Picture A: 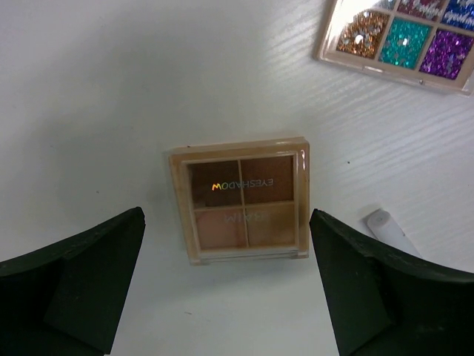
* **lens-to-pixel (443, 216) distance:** 6.3 inches
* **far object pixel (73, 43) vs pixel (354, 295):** pixel (73, 43)
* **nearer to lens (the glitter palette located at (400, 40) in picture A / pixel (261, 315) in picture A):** the glitter palette located at (400, 40) in picture A
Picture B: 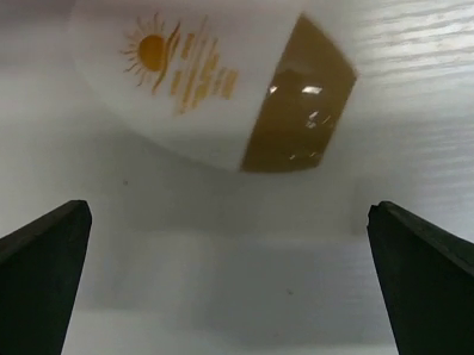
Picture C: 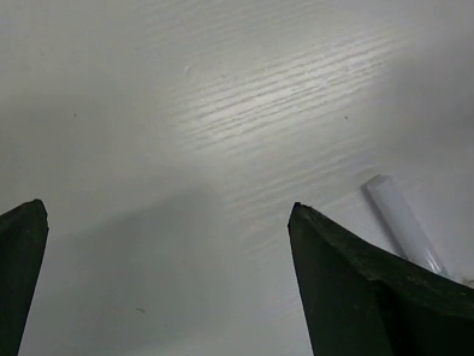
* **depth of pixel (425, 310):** 2.8 inches
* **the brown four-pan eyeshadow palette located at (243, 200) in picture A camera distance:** 5.9 inches
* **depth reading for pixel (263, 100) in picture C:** 9.2 inches
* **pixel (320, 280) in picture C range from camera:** 4.7 inches
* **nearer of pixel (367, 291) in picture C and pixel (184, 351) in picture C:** pixel (367, 291) in picture C
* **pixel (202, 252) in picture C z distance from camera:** 9.2 inches
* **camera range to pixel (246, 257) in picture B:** 7.3 inches
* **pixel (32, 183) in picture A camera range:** 6.1 inches
